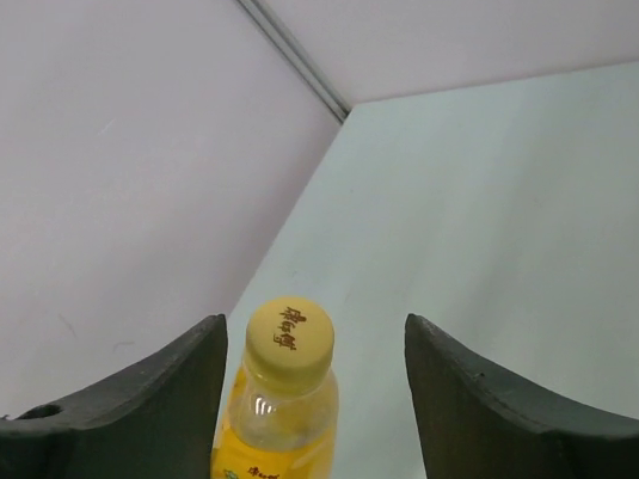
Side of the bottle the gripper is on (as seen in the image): right
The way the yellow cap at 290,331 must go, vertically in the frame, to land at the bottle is down.
